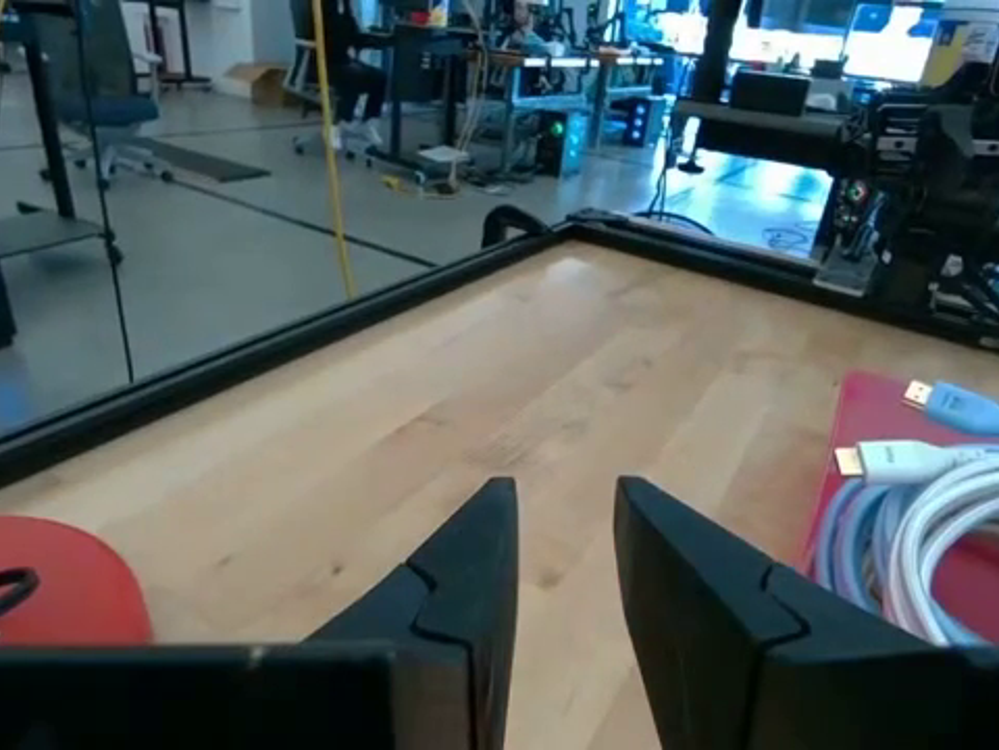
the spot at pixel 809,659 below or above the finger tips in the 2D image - below
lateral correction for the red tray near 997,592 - right
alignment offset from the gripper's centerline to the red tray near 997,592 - right by 23.2 centimeters; down by 15.3 centimeters
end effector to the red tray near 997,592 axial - 17.5 centimeters
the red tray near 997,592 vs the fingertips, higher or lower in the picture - lower
